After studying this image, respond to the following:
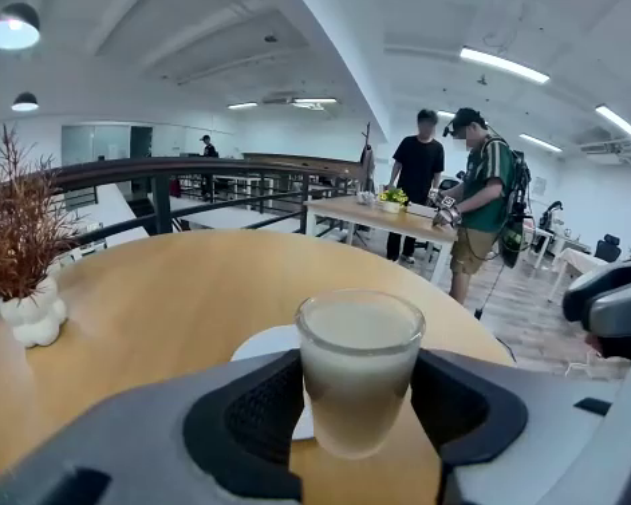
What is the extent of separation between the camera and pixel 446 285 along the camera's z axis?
2.10 metres

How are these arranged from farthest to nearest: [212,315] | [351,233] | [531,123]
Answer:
[531,123] > [351,233] > [212,315]

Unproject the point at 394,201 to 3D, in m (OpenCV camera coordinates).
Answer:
(0.563, -0.375, 1.363)

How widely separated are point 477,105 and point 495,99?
1.971 ft

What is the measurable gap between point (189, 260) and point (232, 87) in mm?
7129

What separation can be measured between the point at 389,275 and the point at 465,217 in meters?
1.08

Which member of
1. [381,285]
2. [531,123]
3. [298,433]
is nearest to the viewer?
[298,433]

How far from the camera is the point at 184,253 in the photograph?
1.618 feet

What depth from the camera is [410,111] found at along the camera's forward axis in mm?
4614

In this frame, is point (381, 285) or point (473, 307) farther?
point (473, 307)

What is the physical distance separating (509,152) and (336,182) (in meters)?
2.37

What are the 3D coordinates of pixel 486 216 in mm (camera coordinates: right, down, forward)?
(1103, -244, 1014)

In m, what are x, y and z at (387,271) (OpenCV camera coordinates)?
(0.189, 0.050, 0.508)

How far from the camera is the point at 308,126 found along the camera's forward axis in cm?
580.9

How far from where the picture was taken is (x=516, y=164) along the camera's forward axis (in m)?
0.86

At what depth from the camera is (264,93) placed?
540.0 cm

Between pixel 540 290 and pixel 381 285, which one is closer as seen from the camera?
pixel 381 285

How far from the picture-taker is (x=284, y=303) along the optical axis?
35.3cm

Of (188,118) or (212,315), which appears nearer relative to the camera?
(212,315)

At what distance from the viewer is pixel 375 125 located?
3857mm

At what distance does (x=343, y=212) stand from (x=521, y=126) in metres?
6.65

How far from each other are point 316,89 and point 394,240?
5.08 meters

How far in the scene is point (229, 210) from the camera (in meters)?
3.93
